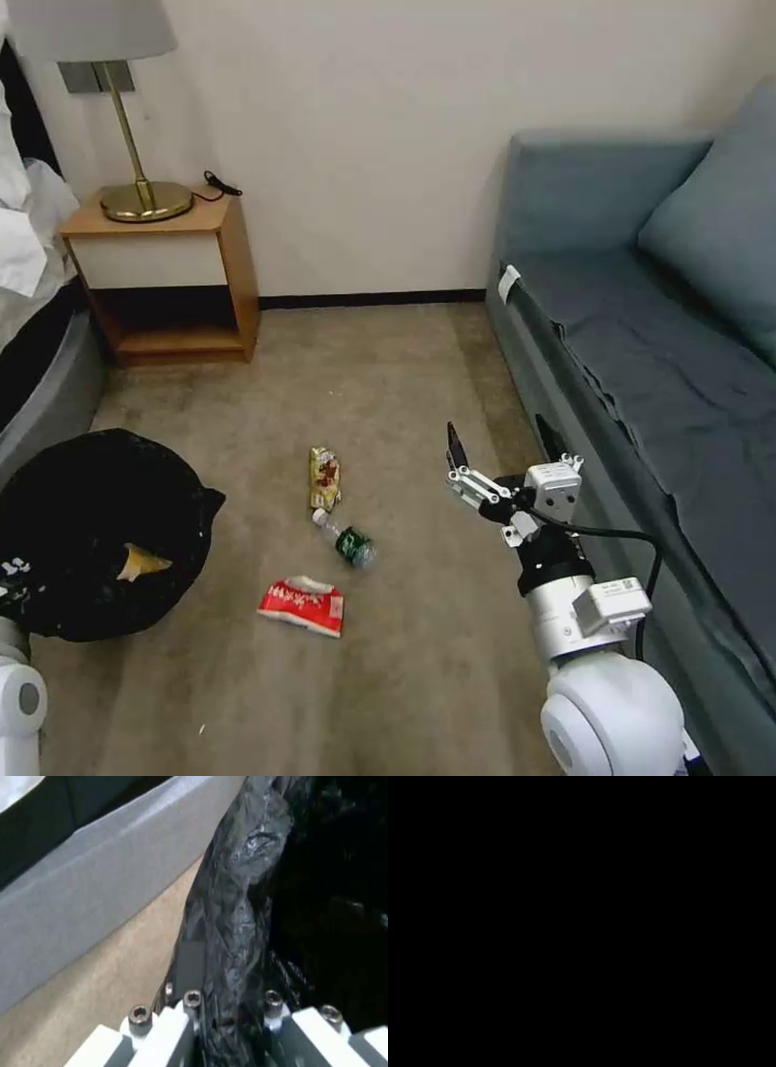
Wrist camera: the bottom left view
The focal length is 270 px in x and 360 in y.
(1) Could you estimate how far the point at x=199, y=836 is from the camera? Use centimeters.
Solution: about 68.0 centimeters
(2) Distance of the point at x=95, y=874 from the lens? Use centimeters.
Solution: about 47.1 centimeters
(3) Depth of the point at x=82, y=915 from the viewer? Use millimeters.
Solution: about 491 millimeters
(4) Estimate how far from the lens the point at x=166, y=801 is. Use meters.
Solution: about 0.537 meters
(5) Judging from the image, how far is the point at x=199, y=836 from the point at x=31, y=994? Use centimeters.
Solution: about 45.3 centimeters
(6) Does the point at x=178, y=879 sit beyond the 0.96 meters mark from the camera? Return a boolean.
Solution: false
